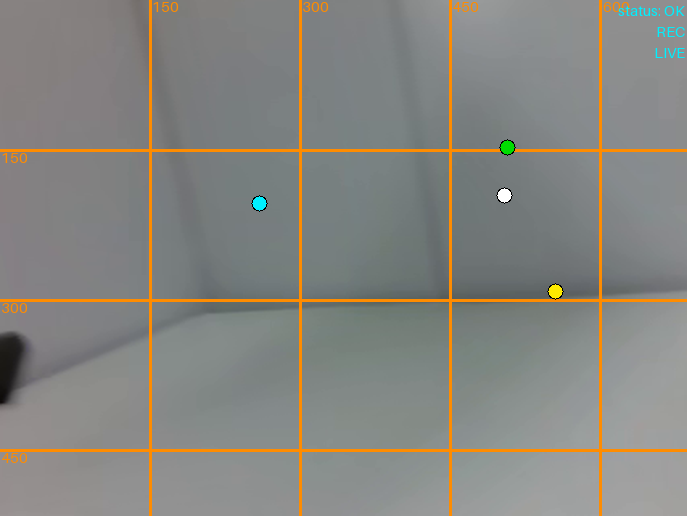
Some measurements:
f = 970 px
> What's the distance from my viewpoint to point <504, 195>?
1082 mm.
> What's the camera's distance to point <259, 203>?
1277 mm.
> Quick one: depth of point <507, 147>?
1068 mm.
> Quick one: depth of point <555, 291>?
1076 mm.
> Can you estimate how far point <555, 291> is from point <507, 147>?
168 mm.
